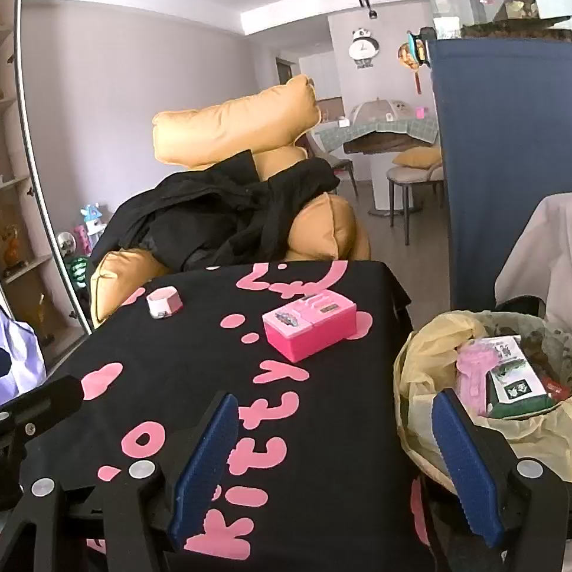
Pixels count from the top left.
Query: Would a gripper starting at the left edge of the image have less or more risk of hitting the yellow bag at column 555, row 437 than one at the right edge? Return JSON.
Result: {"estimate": "less"}
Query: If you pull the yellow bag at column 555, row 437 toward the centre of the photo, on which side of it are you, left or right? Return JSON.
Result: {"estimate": "left"}
